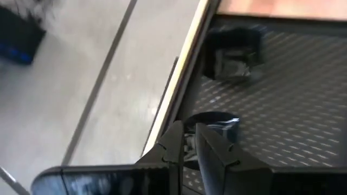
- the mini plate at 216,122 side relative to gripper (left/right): Right
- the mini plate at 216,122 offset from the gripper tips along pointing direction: 0.137 m
